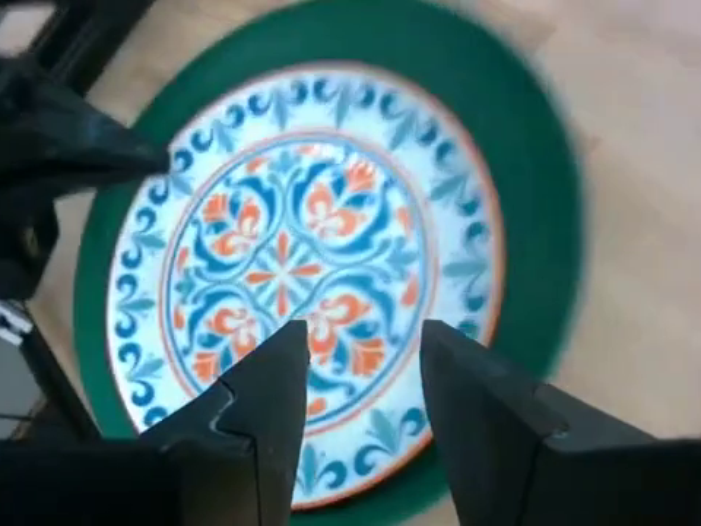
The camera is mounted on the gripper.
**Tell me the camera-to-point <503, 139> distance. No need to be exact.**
19 cm

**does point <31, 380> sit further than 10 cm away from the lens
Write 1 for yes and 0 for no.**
1

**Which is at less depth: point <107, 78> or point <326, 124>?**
point <326, 124>

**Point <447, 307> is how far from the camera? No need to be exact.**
19 cm

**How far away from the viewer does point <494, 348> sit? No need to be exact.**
17 cm

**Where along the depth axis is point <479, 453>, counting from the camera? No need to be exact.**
8 cm

